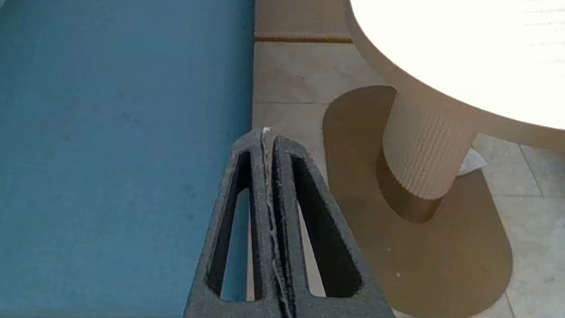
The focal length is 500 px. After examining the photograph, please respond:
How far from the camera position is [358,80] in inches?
60.72

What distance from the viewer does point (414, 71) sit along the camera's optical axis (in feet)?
1.27

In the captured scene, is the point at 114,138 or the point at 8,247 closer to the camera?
the point at 8,247

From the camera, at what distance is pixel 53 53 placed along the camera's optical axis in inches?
31.78

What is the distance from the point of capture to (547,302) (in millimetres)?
1110

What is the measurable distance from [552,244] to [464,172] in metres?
0.25

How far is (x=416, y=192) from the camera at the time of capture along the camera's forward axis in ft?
3.77

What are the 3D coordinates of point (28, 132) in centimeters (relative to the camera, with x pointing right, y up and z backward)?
(-36.5, 3.8, -67.3)

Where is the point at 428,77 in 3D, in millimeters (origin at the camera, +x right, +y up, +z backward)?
(104, 59, -382)

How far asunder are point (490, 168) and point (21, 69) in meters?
1.13

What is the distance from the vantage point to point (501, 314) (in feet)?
3.54

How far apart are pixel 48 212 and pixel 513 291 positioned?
96.3 cm

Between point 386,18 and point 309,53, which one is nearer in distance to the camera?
point 386,18

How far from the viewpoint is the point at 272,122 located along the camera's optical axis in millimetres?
1398

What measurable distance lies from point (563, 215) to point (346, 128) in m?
0.55

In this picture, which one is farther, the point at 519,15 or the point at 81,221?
the point at 81,221

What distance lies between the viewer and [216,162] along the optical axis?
2.184 feet

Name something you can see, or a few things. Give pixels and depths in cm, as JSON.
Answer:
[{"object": "bench seat", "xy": [93, 116], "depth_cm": 70.6}]
